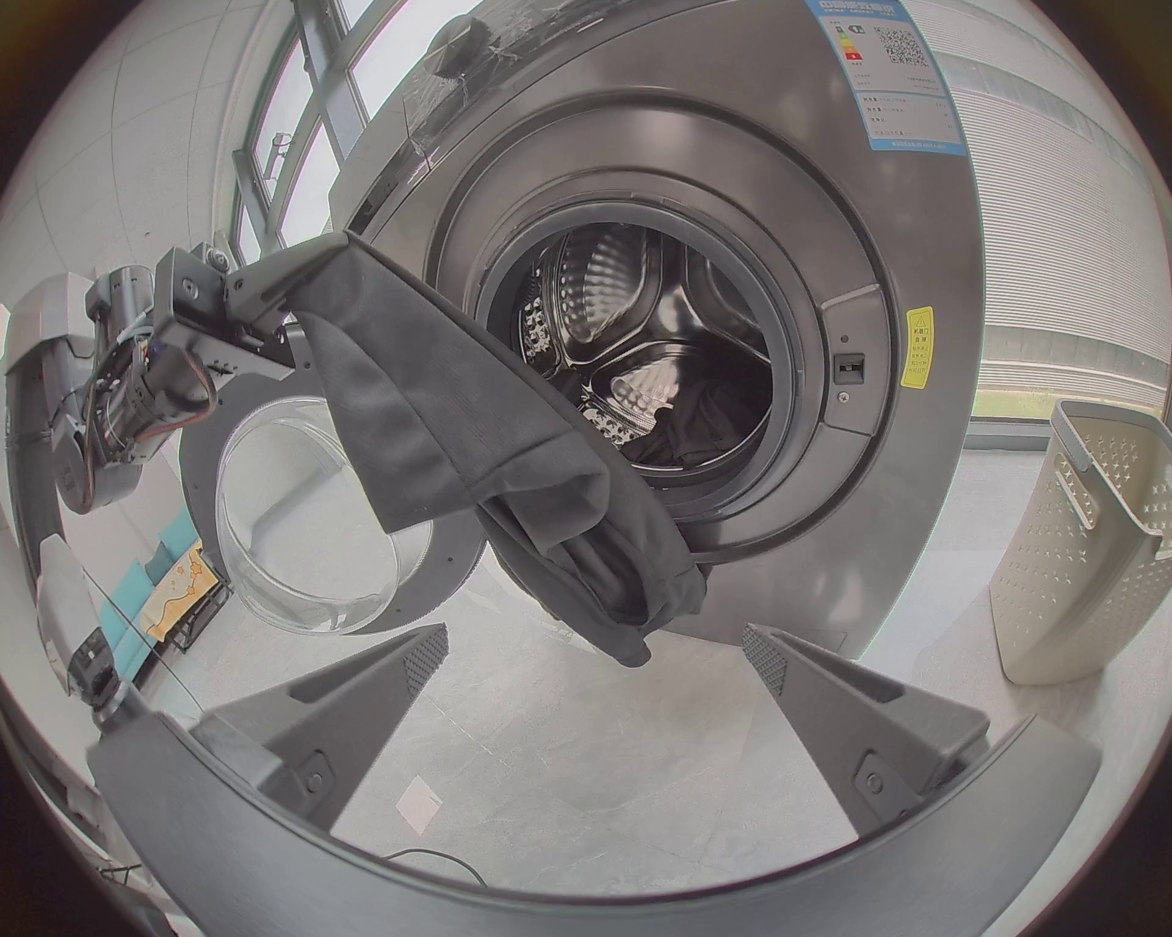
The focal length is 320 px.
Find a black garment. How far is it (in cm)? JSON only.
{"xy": [710, 418], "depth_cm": 37.6}
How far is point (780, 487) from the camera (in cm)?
25.7
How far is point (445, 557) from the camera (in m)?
0.421
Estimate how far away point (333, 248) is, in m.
0.115
